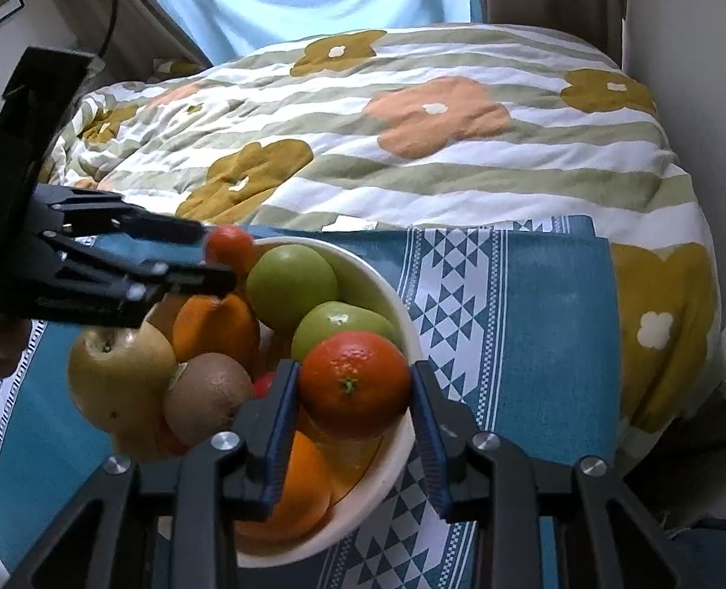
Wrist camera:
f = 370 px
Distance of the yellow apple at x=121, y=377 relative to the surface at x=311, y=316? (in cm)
10.6 cm
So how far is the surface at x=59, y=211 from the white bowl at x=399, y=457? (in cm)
21.8 cm
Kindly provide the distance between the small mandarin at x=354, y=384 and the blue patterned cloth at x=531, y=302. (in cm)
14.6 cm
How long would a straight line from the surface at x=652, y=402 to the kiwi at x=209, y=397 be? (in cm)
46.8 cm
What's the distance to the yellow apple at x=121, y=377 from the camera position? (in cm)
15.6 cm
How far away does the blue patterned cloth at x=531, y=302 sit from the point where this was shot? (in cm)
20.6 cm
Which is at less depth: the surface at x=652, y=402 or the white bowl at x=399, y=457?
the white bowl at x=399, y=457
